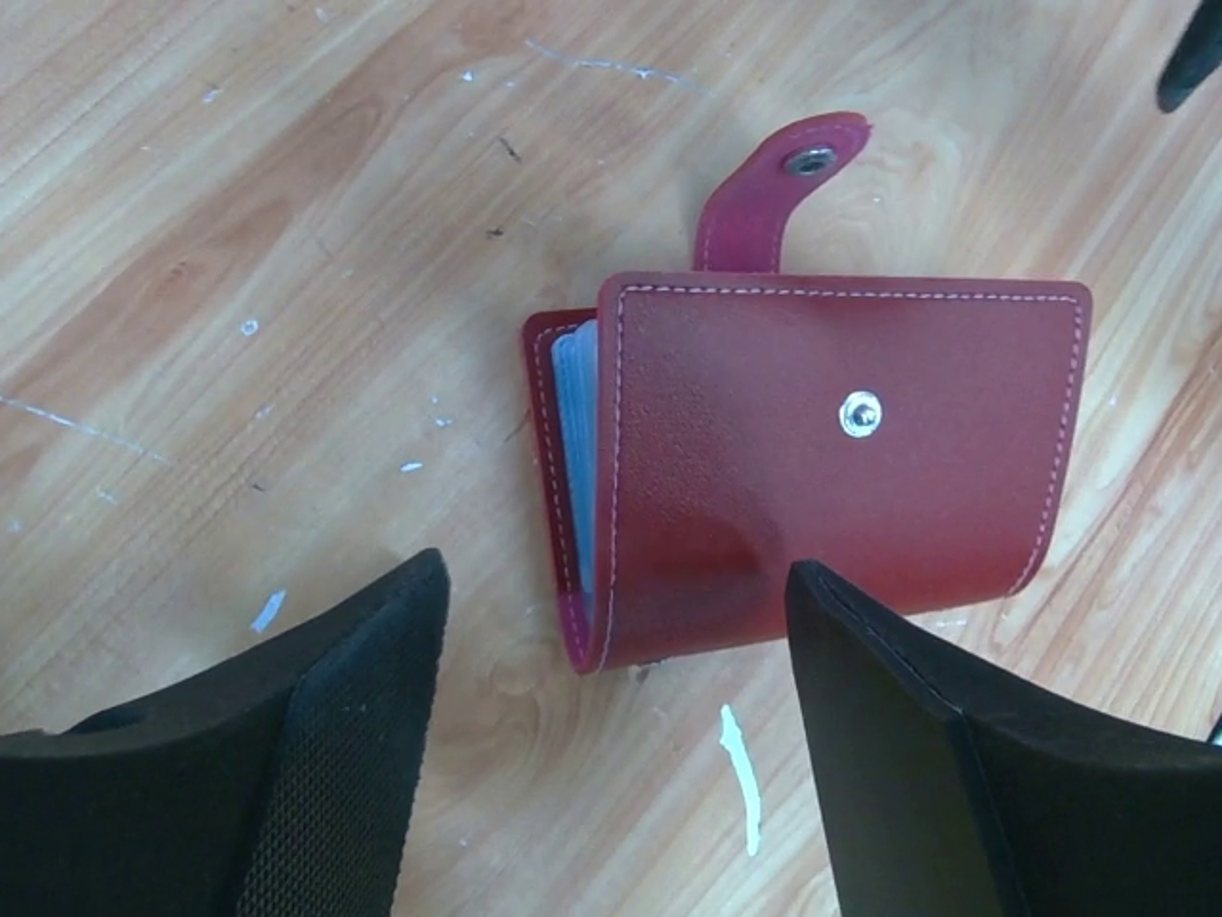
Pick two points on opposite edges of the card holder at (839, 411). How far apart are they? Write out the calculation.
Real size ≈ 11.5 cm
Opposite edges: (534, 425), (1086, 325)
Size in the image = √((1086 − 534)² + (425 − 325)²) = 561 px
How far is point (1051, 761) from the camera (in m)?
0.06
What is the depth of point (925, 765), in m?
0.08
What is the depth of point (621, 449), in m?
0.14
